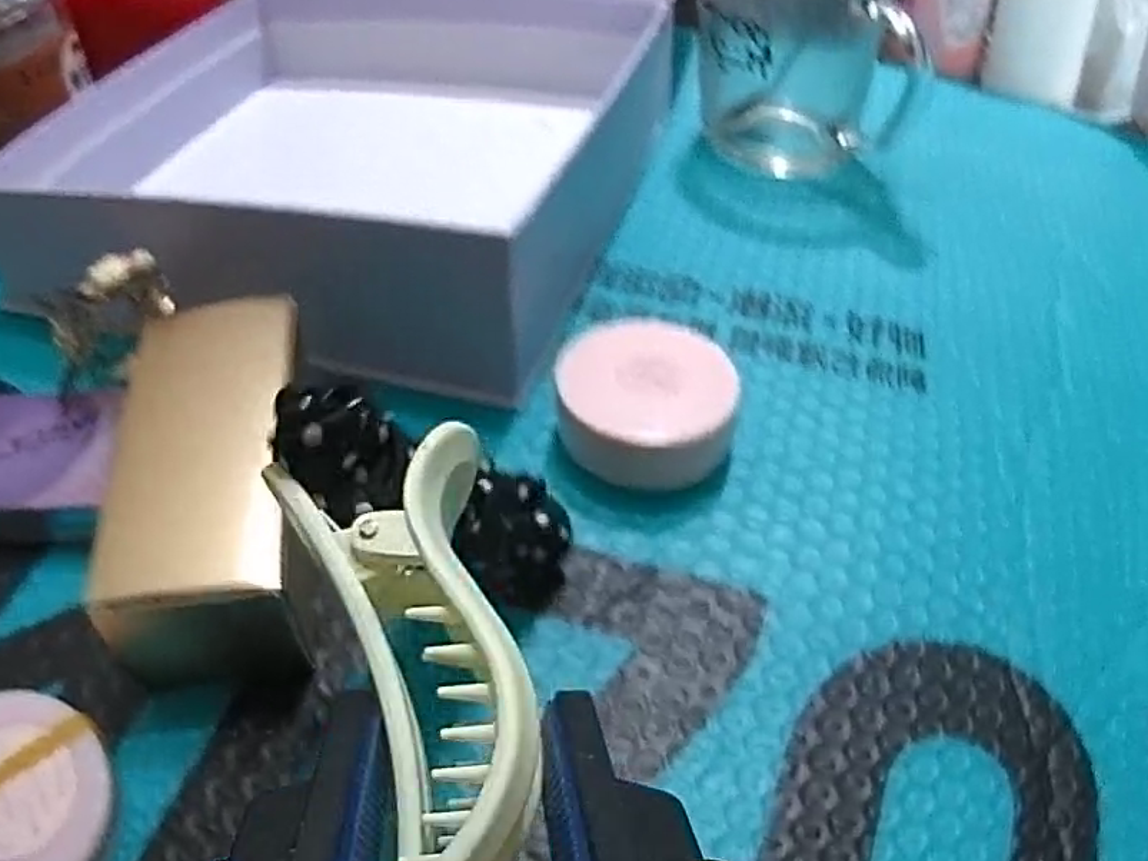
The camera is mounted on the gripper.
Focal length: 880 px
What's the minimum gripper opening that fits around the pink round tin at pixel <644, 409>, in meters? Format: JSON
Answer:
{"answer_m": 0.048}
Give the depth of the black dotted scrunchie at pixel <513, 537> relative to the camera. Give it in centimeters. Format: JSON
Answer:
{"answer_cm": 19.7}
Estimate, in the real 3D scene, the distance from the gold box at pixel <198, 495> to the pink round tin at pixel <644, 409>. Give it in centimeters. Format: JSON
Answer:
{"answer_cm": 11.2}
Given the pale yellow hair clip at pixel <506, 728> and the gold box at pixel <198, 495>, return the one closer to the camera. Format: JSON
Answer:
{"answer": "pale yellow hair clip"}
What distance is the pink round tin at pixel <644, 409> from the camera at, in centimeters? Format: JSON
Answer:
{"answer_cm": 22.1}
